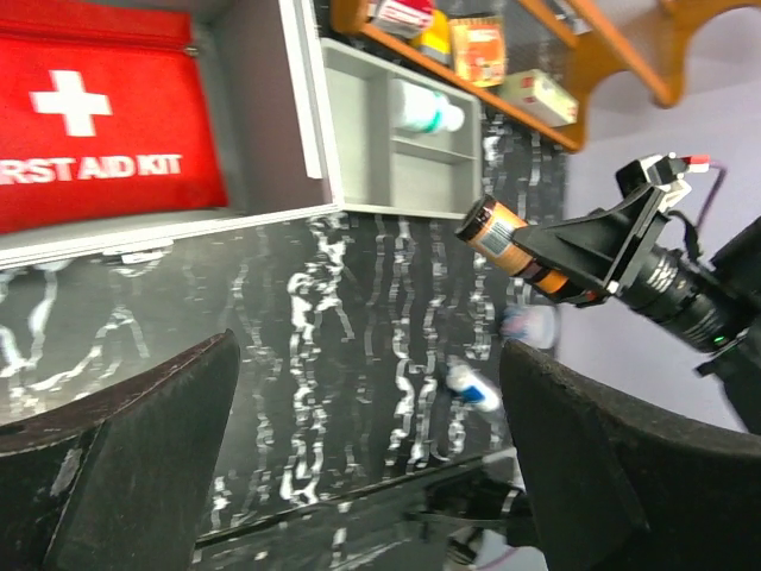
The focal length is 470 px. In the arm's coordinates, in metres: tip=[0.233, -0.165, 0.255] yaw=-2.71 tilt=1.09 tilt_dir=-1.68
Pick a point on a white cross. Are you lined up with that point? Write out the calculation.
White cross: pixel (69, 101)
Where the gripper would land if it went straight down: (124, 312)
Offset right in the picture ≈ -0.042 m
Offset up in the picture ≈ 0.123 m
Picture right, in the arm's axes = (cos(yaw), sin(yaw)) = (cos(-2.71), sin(-2.71)) = (-0.908, -0.418)
Picture up, in the arm's axes = (-sin(yaw), cos(yaw)) = (0.418, -0.908)
Move = offset right × picture right + offset up × picture up = -0.042 × (-0.908, -0.418) + 0.123 × (0.418, -0.908) = (0.090, -0.094) m
Goal = tip + move = (0.233, -0.165) + (0.090, -0.094) = (0.323, -0.259) m
Distance to move = √(0.090² + (-0.094)²) = 0.130 m
Lined up (within 0.02 m)? 0.130 ≥ 0.02, so no
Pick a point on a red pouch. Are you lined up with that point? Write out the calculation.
Red pouch: pixel (107, 137)
Where the gripper would land if it went straight down: (124, 312)
Offset right in the picture ≈ -0.022 m
Offset up in the picture ≈ 0.107 m
Picture right, in the arm's axes = (cos(yaw), sin(yaw)) = (cos(-2.71), sin(-2.71)) = (-0.908, -0.418)
Picture up, in the arm's axes = (-sin(yaw), cos(yaw)) = (0.418, -0.908)
Move = offset right × picture right + offset up × picture up = -0.022 × (-0.908, -0.418) + 0.107 × (0.418, -0.908) = (0.065, -0.088) m
Goal = tip + move = (0.233, -0.165) + (0.065, -0.088) = (0.298, -0.253) m
Distance to move = √(0.065² + (-0.088)²) = 0.109 m
Lined up (within 0.02 m)? 0.109 ≥ 0.02, so no
